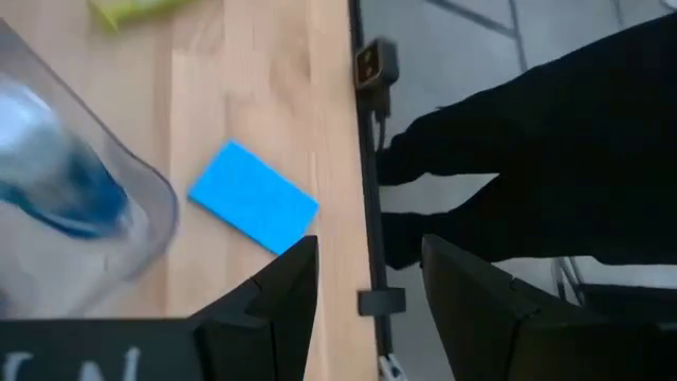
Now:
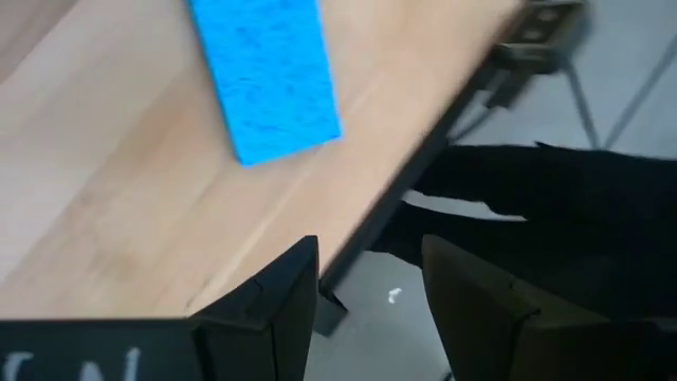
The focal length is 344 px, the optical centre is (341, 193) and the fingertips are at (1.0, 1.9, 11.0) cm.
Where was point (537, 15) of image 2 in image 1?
[364, 59]
